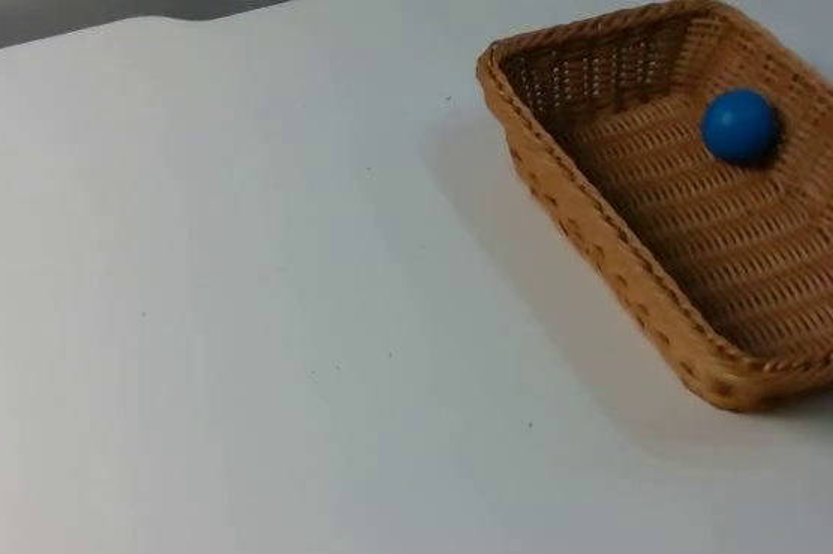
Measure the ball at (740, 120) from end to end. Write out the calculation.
Real size ≈ 4.9 cm
Opposite edges: (740, 89), (740, 165)
Apparent size = 165 − 89 = 76 px
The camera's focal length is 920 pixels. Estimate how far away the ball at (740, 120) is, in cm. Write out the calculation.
Distance = focal length × real size ÷ apparent size = 920 × 4.9 ÷ 76 = 59.3 cm
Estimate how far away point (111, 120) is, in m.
0.658
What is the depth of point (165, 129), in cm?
65.2
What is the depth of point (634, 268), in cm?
49.4
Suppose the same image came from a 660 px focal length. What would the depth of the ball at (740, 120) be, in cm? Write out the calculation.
Distance = focal length × real size ÷ apparent size = 660 × 4.9 ÷ 76 = 42.6 cm
